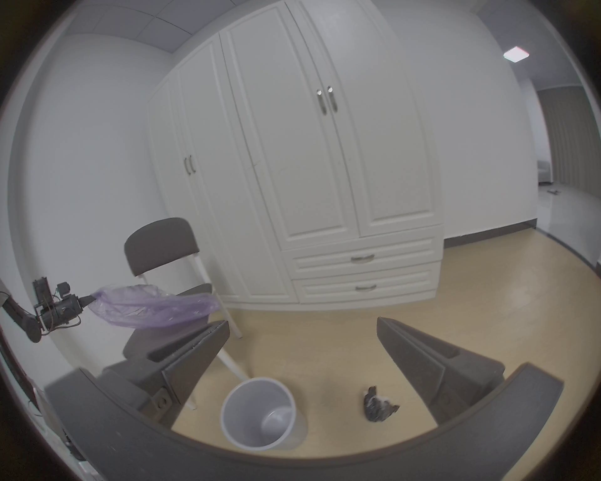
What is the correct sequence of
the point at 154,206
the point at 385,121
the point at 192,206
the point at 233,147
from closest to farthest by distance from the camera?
1. the point at 385,121
2. the point at 233,147
3. the point at 192,206
4. the point at 154,206

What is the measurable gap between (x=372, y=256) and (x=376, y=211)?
21.1cm

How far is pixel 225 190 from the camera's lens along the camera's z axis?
2.573 feet

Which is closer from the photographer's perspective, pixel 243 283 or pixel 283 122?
pixel 283 122

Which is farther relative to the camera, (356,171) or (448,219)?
(448,219)

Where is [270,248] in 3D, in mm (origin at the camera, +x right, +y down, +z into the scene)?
(-158, 39, 853)

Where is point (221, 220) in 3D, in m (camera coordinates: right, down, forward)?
(-0.449, -0.119, 0.864)

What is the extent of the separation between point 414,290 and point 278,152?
0.956 meters

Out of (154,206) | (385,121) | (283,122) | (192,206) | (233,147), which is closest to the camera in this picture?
(385,121)

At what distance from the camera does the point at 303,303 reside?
957 mm

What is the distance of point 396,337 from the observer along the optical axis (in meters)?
0.070

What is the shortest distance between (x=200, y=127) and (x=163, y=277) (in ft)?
3.604

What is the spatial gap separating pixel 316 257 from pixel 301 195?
12.19 inches

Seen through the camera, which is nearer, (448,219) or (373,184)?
(373,184)

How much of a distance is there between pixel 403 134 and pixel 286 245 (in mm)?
722

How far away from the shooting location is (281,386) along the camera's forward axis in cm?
37.2

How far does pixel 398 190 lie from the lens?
59.1cm

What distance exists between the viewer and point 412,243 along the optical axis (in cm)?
64.7

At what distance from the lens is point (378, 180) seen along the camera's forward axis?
0.599m

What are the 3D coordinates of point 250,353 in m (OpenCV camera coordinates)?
(-0.273, 0.613, 0.764)

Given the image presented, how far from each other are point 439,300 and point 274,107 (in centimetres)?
128.0

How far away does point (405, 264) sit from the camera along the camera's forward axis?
69.3 cm

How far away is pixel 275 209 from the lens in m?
0.760
